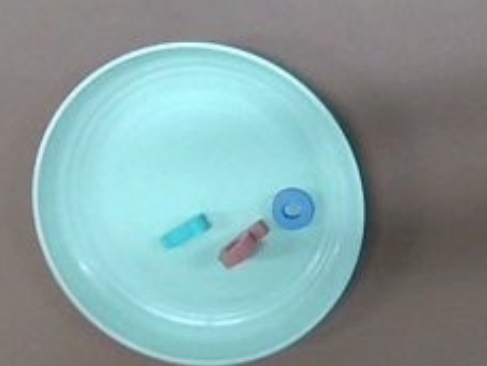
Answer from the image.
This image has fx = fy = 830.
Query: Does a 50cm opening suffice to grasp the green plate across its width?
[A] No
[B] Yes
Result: B
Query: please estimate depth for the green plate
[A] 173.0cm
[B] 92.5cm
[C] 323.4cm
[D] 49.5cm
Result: D
